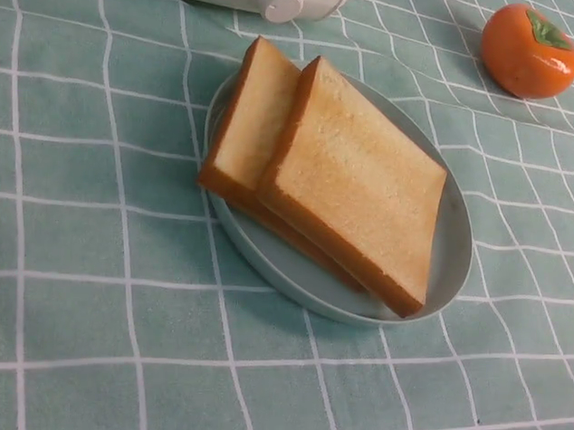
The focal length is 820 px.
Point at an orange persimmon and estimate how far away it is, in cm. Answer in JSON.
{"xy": [530, 55], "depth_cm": 67.6}
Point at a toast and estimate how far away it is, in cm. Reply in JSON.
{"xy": [349, 182], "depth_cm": 45.3}
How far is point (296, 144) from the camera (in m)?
0.430
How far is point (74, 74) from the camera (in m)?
0.433
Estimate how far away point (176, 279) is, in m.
0.397
